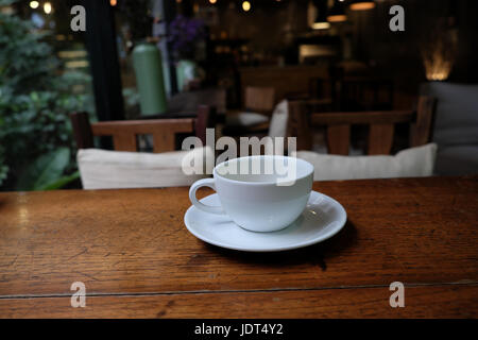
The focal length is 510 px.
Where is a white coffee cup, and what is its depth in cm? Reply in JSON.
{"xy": [259, 190], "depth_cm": 47.1}
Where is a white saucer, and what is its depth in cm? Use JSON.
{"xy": [282, 240], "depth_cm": 48.5}
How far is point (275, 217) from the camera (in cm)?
48.6
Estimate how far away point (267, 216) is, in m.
0.483
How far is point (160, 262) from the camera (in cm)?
48.1
